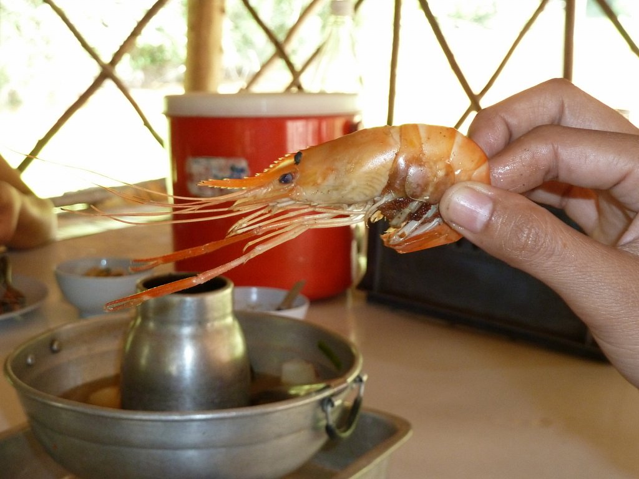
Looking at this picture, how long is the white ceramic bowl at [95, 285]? 107mm.
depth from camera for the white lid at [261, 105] 1180mm.
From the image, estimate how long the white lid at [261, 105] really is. 231mm.
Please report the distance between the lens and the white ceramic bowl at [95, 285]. 1159mm.
